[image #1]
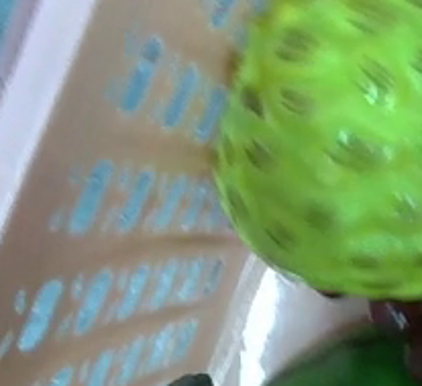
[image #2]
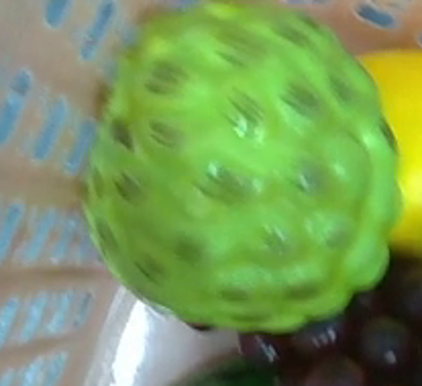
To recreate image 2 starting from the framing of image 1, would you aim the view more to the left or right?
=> right
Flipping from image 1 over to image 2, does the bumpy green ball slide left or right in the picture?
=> left
